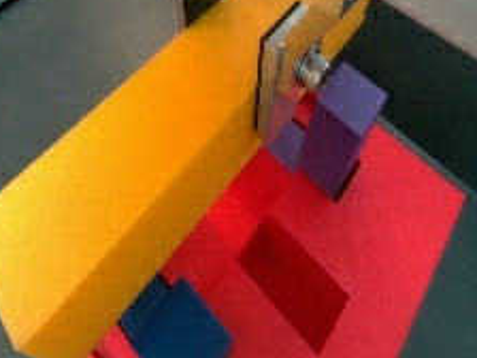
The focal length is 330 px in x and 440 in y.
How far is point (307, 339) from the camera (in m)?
0.224
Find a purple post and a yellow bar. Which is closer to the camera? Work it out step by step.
Purple post: pixel (346, 111), depth ~ 18.3 cm
Yellow bar: pixel (71, 241), depth ~ 9.3 cm
Compare the depths: 9.3 < 18.3
Closer to the camera: yellow bar
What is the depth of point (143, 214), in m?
0.099
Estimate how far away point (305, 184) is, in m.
0.227
